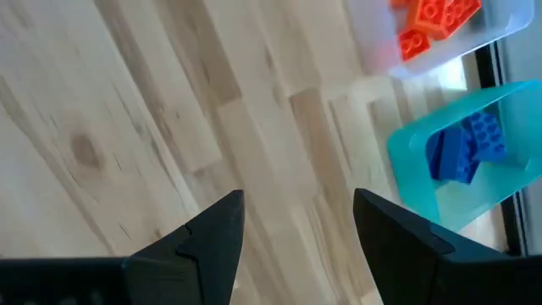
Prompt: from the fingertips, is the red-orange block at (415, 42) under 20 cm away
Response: no

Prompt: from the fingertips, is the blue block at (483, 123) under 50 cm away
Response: yes

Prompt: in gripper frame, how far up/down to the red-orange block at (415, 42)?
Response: up 6.5 cm

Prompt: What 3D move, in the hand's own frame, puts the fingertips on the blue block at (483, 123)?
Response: right 25.8 cm / down 3.2 cm / forward 25.0 cm

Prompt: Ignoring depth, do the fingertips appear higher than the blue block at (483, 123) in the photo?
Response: no

